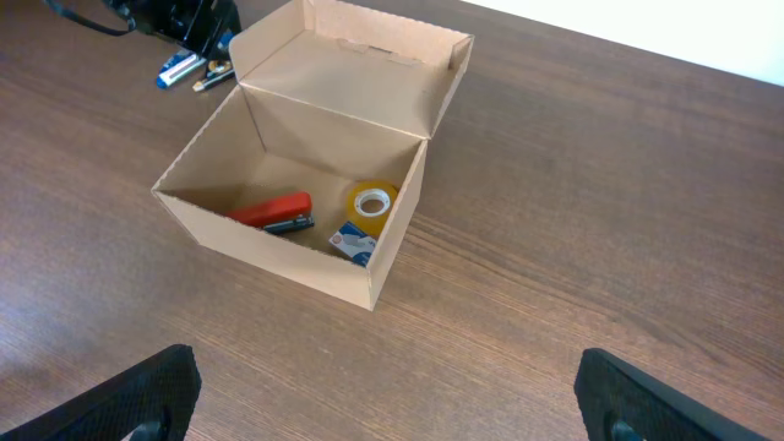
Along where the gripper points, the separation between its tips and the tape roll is 31.8 centimetres.
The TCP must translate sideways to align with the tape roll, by 1.7 centimetres to the left.
